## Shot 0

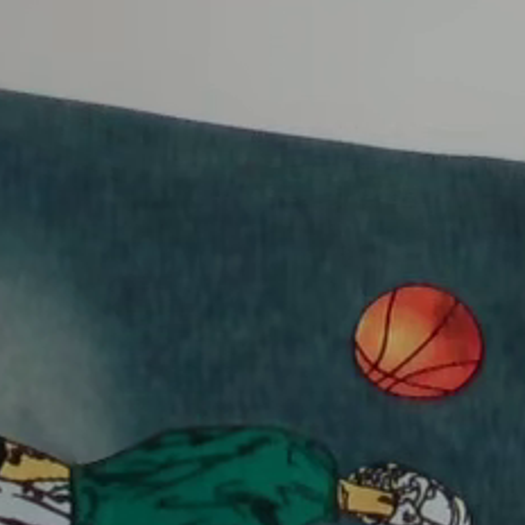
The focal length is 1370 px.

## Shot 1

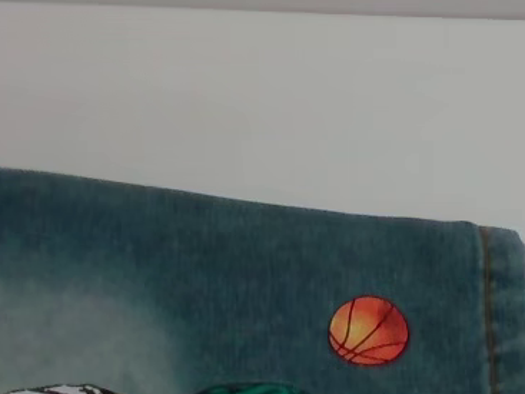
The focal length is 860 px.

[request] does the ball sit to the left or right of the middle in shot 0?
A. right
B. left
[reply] A
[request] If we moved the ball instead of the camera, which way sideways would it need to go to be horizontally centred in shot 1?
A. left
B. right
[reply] A
